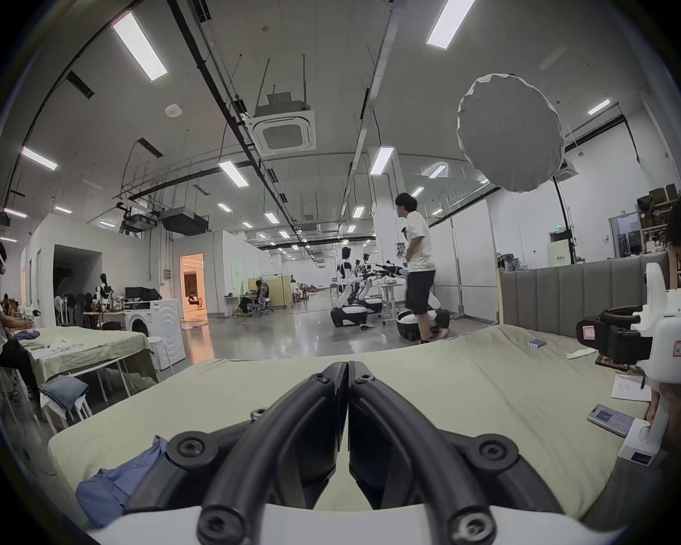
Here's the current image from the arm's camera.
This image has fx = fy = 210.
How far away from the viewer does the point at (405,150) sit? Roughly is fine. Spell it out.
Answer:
twenty-two feet
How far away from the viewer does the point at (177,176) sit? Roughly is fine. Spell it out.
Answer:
eighteen feet
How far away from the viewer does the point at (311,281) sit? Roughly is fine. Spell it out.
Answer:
twenty-seven feet
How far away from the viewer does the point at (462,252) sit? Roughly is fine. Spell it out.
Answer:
ten feet
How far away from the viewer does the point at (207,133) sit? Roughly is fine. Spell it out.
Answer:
fourteen feet
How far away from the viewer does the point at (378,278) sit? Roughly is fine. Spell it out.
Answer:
sixteen feet
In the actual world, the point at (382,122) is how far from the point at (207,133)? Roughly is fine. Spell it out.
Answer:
sixteen feet
